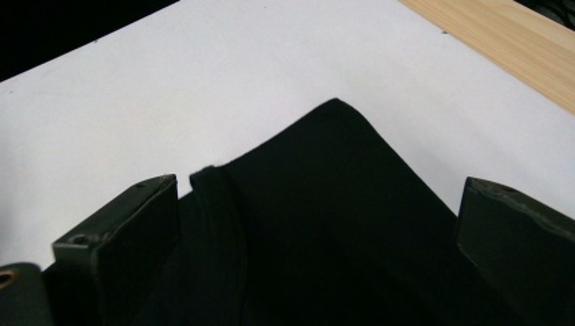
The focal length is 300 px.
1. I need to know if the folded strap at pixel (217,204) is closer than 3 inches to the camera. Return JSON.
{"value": false}
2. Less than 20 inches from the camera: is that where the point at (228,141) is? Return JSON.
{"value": true}
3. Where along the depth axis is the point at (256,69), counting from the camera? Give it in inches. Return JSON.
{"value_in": 9.4}
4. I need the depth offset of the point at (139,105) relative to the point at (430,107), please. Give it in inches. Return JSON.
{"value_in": 1.6}
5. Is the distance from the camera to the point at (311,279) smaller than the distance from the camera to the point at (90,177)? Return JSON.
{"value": true}
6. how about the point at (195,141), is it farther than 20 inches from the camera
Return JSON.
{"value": false}
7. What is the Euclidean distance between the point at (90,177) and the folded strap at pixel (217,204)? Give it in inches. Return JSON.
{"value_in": 4.1}
